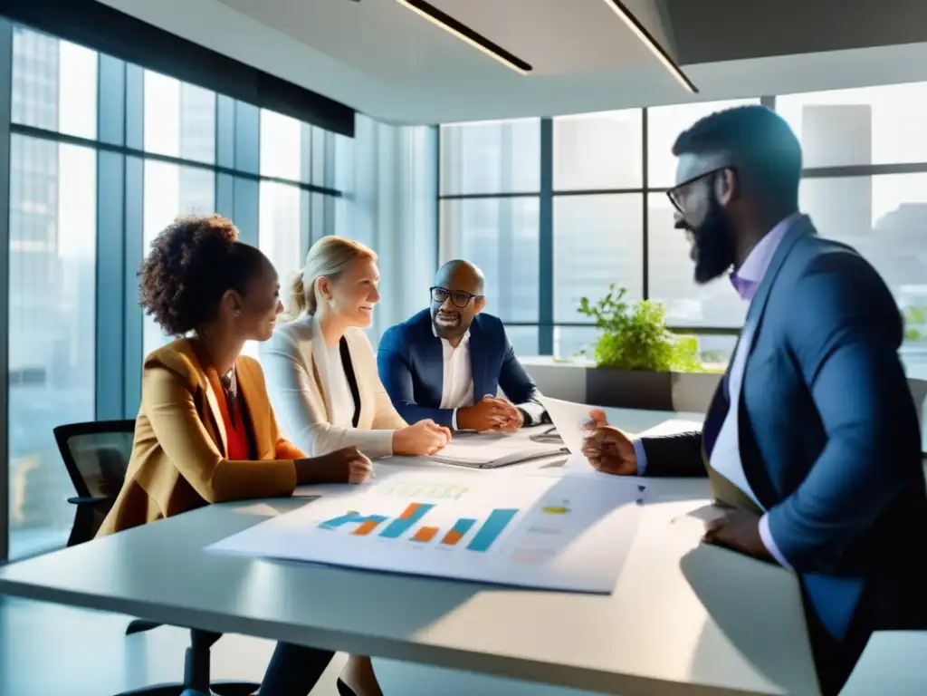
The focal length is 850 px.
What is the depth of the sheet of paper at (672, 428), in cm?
317.0
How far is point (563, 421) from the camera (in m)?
2.373
